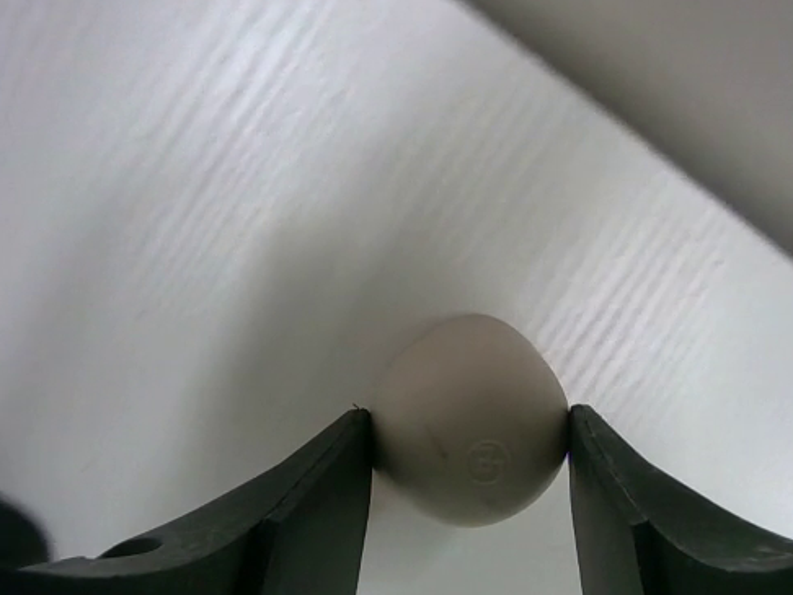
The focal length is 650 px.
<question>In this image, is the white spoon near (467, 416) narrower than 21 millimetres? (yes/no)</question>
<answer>No.</answer>
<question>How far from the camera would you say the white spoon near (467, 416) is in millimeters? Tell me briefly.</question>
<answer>The depth is 131 millimetres.</answer>
